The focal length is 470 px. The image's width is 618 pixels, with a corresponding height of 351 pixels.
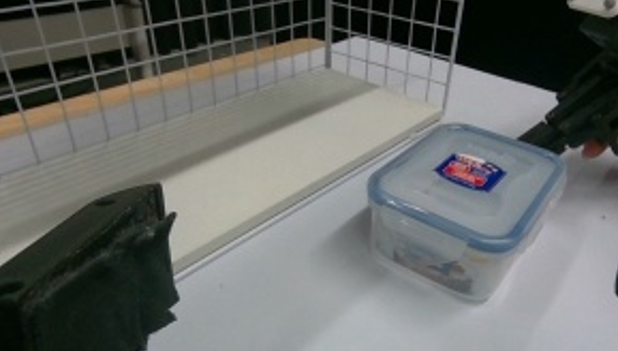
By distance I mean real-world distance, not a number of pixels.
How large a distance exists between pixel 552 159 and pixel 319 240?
163 millimetres

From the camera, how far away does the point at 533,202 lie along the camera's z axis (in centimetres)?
25.3

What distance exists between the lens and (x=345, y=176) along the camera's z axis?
1.184 ft

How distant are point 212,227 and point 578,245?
0.790 feet

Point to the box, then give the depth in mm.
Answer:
[471, 206], 250 mm

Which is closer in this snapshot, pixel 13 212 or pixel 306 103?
pixel 13 212

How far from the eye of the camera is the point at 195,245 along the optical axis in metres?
0.279

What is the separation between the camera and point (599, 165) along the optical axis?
15.12 inches

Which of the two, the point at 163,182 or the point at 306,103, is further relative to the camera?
the point at 306,103

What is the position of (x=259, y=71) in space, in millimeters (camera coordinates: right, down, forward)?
(-51, -109, 500)

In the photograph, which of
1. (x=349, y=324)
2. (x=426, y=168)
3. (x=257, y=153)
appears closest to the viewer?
(x=349, y=324)

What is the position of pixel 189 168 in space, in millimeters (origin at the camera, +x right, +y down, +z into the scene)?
(-87, -5, 349)

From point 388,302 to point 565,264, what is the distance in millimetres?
122

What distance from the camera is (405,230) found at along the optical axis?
25.4 centimetres

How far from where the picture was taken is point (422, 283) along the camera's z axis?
26.8 centimetres

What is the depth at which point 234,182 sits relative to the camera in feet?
1.096

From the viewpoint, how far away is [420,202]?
25.2cm

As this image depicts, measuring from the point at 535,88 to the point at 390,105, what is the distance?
21.1 centimetres
